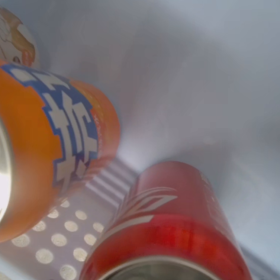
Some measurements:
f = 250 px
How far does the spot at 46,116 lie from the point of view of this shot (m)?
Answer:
0.090 m
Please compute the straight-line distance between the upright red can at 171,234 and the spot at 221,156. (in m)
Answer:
0.108 m
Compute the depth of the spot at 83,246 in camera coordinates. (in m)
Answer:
0.155 m
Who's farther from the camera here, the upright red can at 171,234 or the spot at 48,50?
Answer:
The spot at 48,50
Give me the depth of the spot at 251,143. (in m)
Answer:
0.169 m
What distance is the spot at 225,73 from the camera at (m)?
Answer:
0.167 m
